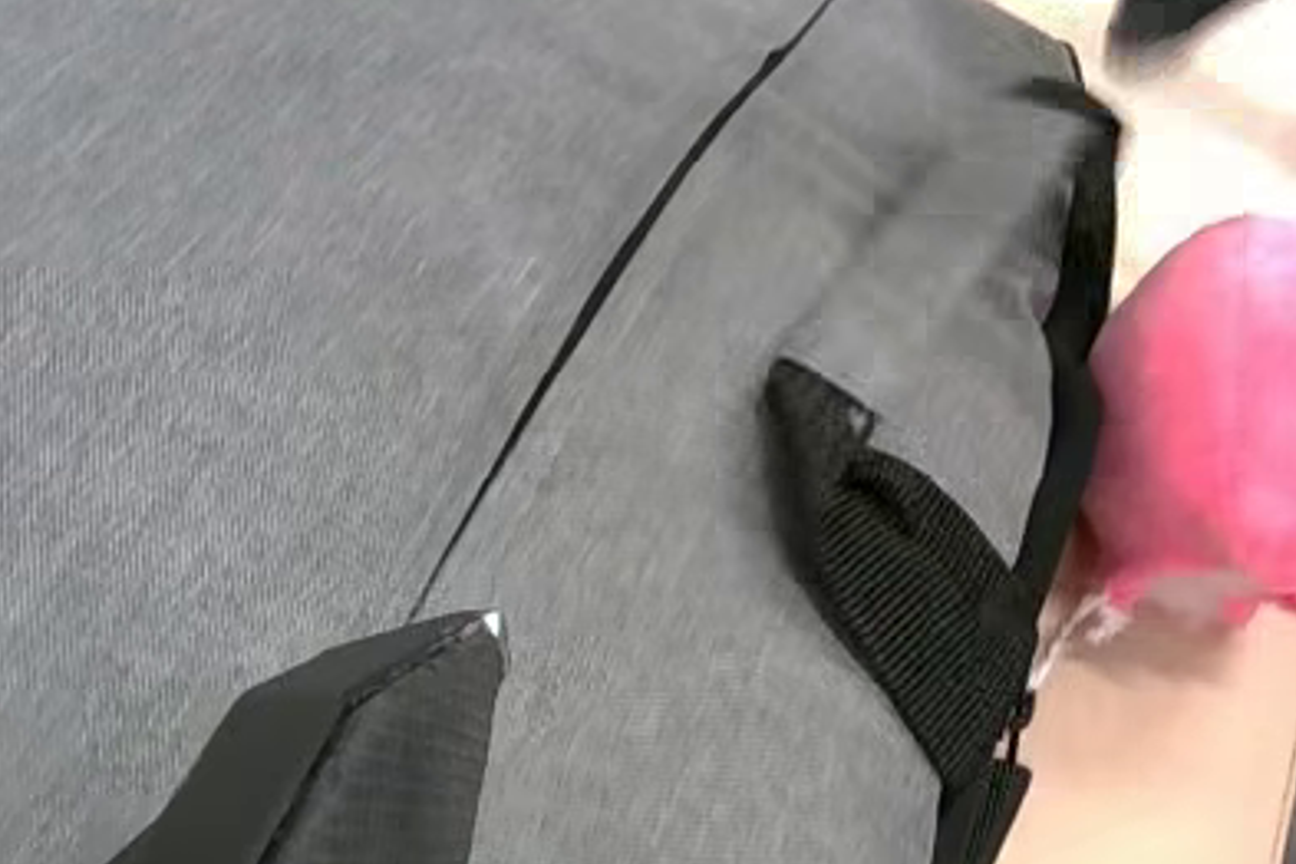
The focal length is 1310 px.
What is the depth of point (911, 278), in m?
0.28
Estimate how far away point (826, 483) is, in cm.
22.3
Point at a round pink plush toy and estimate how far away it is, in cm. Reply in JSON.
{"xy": [1228, 367], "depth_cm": 26.9}
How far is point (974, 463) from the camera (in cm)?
24.8
